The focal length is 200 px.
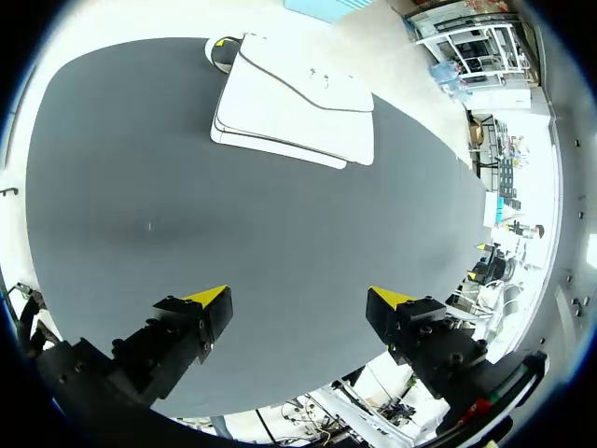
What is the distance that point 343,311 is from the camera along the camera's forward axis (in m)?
0.354

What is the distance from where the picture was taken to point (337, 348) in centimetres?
37.0

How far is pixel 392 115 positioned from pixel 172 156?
0.413m

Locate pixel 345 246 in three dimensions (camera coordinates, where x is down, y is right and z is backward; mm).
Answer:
(42, 80, -326)

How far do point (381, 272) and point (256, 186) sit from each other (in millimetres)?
314

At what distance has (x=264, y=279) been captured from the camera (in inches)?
10.43

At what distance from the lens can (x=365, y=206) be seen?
0.335 meters

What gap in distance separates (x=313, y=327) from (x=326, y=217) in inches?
7.91

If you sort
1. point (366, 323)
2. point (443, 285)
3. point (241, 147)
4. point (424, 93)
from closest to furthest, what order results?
point (241, 147), point (366, 323), point (443, 285), point (424, 93)

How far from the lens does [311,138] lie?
18.9 cm

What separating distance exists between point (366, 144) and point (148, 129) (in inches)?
10.74

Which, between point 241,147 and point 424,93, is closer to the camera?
point 241,147

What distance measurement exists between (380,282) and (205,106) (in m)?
0.449

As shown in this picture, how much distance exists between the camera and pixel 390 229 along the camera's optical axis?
0.382 metres

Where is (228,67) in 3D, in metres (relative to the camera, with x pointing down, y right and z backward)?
(-0.206, -0.093, -0.191)

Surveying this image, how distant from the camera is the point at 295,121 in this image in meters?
0.178

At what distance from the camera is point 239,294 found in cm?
25.0

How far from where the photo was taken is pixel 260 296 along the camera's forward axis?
26.6 centimetres

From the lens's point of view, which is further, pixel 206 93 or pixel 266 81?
pixel 206 93

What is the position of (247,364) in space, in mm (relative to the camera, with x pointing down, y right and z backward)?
(248, -88, -271)

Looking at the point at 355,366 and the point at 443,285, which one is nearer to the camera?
the point at 355,366

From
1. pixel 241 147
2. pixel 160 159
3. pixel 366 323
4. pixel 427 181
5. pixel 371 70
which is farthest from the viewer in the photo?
pixel 371 70

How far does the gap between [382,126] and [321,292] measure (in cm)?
33.5
